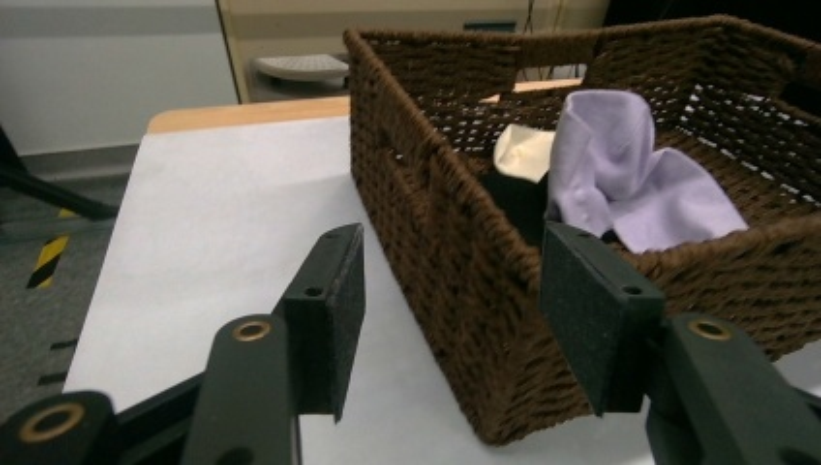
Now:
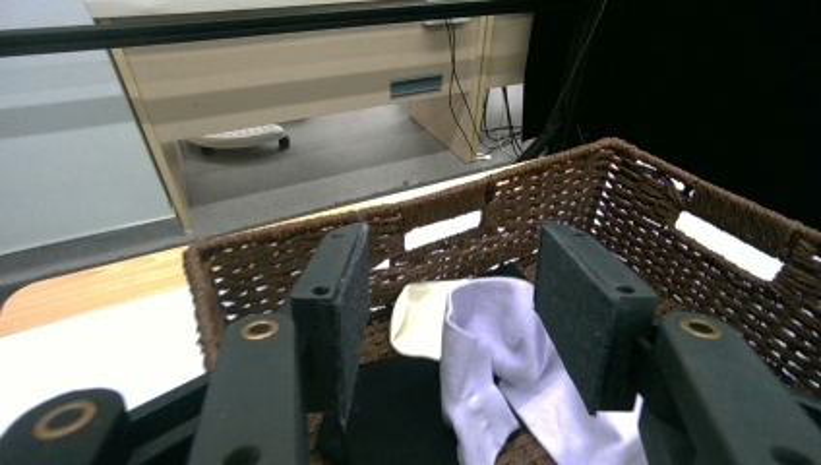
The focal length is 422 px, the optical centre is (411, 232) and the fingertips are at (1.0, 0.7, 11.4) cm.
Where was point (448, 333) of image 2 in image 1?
[566, 122]
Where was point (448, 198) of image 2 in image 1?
[562, 41]
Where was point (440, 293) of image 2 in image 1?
[542, 139]
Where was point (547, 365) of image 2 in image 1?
[643, 185]
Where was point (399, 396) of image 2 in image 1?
[504, 198]
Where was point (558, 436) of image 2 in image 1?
[647, 245]
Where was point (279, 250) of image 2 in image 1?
[414, 56]
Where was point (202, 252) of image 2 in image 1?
[362, 36]
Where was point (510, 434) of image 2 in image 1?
[605, 233]
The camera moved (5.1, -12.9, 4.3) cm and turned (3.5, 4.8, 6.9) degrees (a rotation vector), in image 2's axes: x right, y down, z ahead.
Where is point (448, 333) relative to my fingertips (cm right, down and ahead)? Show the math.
Match in image 1: (566, 122)
Lens distortion: small
Without the rotation = (566, 122) rotated by (-3.5, -4.8, -6.9) degrees = (513, 137)
Disparity in y = 137 − 333 = -196 px
Pixels from centre = 137 − 232 = -95 px
Depth = (focal length × move down − pixels from centre × move ahead) / disparity = (422 × (-12.9) − (-95) × 4.3) / (-196) = (-5443.8 − (-408.5)) / (-196) = -5035.3 / (-196) = 25.7 cm
Right of the camera = (x − centre x) × depth / focal length = (448 − 411) × 25.7 / 422 = 2.3 cm
Down from the camera = (y − centre y) × depth / focal length = (333 − 232) × 25.7 / 422 = 6.2 cm
From the fingertips = (right, down, depth) − fingertips = (2.3, 6.2, 25.7) − (1.0, 0.7, 11.4) = (1.3, 5.5, 14.3) cm
Between the fingers? no
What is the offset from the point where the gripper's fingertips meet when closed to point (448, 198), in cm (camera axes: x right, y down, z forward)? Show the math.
Match in image 1: (562, 41)
Lens distortion: small
Without the rotation = (562, 41) rotated by (-3.5, -4.8, -6.9) degrees = (499, 62)
Disparity in y = 62 − 198 = -136 px
Pixels from centre = 62 − 232 = -170 px
Depth = (focal length × move down − pixels from centre × move ahead) / disparity = (422 × (-12.9) − (-170) × 4.3) / (-136) = (-5443.8 − (-731)) / (-136) = -4712.8 / (-136) = 34.7 cm
Right of the camera = (x − centre x) × depth / focal length = (448 − 411) × 34.7 / 422 = 3.0 cm
Down from the camera = (y − centre y) × depth / focal length = (198 − 232) × 34.7 / 422 = -2.8 cm
From the fingertips = (right, down, depth) − fingertips = (3.0, -2.8, 34.7) − (1.0, 0.7, 11.4) = (2.0, -3.5, 23.3) cm
Between the fingers? no
